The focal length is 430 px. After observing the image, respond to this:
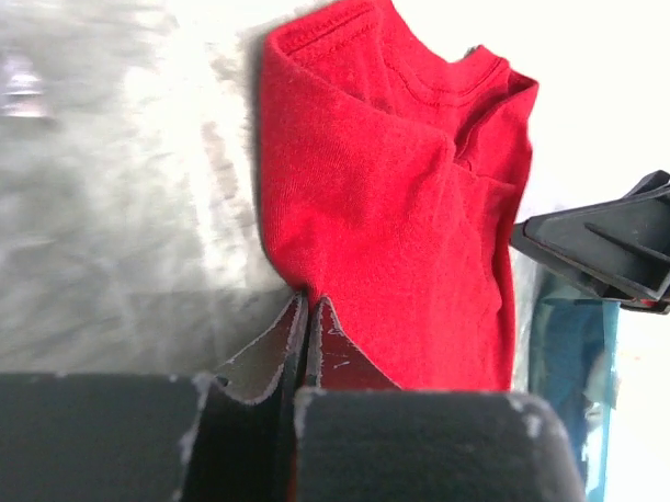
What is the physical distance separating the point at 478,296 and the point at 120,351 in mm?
232

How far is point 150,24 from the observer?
0.315ft

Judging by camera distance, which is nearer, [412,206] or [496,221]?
[412,206]

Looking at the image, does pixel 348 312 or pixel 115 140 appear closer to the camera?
pixel 115 140

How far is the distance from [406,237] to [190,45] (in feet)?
0.38

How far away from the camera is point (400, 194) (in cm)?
18.1

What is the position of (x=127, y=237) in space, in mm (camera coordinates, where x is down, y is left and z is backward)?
(-3, 47, -96)

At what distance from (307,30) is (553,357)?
46.9cm

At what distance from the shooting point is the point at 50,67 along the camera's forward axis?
0.08 meters

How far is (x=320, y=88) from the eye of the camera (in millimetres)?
137

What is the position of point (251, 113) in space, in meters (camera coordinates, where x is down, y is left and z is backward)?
(-0.039, 0.024, -0.122)

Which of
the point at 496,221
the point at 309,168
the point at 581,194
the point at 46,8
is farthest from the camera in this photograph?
the point at 581,194

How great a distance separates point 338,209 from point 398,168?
0.117ft

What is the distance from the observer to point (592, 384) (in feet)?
1.50

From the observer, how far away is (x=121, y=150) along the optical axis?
93 millimetres

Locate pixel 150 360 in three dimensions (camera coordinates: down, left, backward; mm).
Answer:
(26, 45, -103)

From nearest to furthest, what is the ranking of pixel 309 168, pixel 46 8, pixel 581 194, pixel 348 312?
pixel 46 8 < pixel 309 168 < pixel 348 312 < pixel 581 194

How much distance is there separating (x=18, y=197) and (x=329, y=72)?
112 mm

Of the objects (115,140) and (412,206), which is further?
(412,206)

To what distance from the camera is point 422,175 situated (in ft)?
0.62

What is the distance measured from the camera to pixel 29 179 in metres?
0.08

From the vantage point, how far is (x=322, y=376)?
78mm

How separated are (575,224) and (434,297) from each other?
0.372 feet
